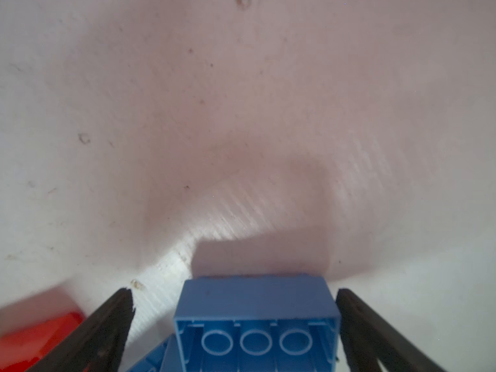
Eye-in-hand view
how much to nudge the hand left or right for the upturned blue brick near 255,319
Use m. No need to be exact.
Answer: 0.01 right
